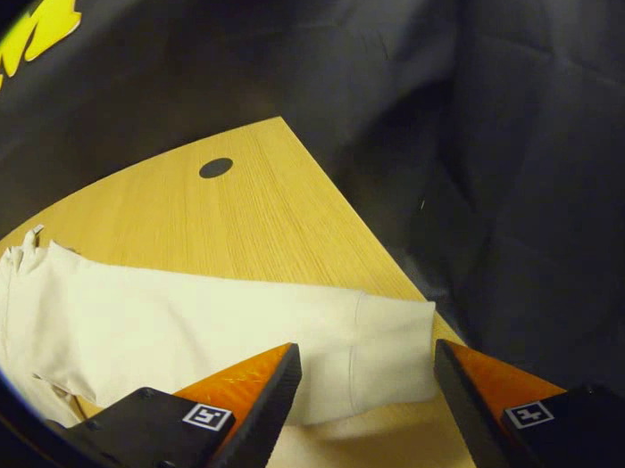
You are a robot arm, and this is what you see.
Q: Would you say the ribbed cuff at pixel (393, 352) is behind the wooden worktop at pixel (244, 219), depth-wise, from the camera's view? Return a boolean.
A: False
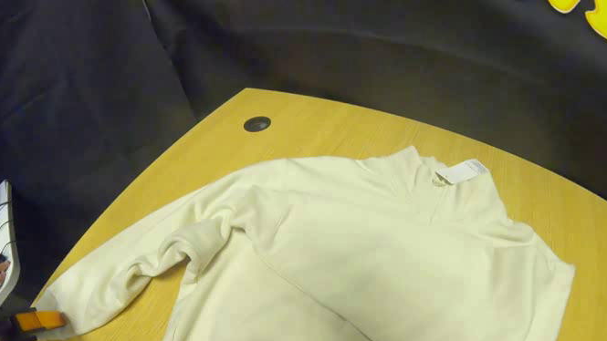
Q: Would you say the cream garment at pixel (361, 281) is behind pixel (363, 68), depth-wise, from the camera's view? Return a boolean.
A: False
